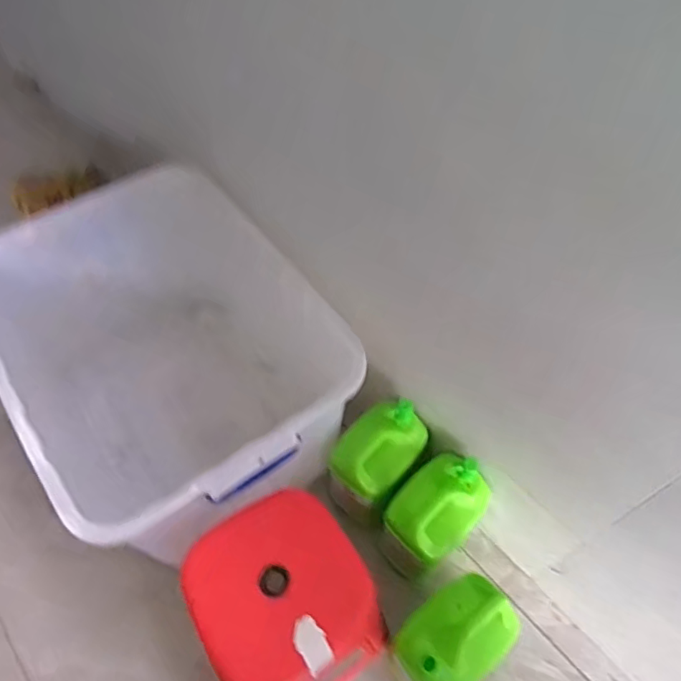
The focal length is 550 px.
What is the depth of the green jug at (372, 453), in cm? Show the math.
Edge pixels: (411, 402), (336, 506)
Actual size: about 26.3 cm
Size in pixels = sqrt((411 - 336)^2 + (506 - 402)^2) = 128 px
Distance = focal length * actual size / size in pixels = 550 * 26.3 / 128 = 113.0 cm
